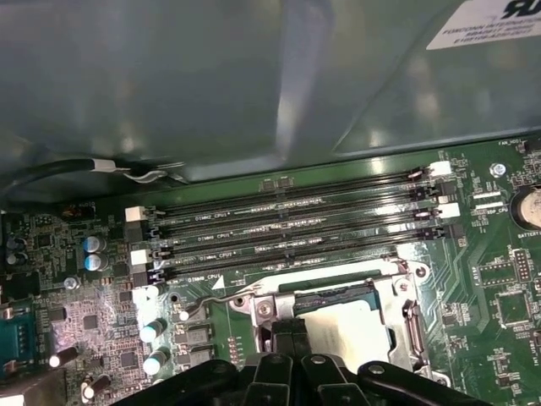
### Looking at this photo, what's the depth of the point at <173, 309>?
168 millimeters

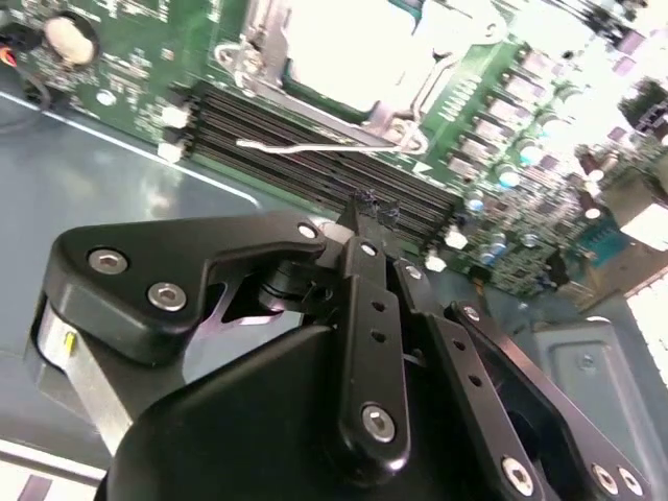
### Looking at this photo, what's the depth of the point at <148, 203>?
197 millimeters

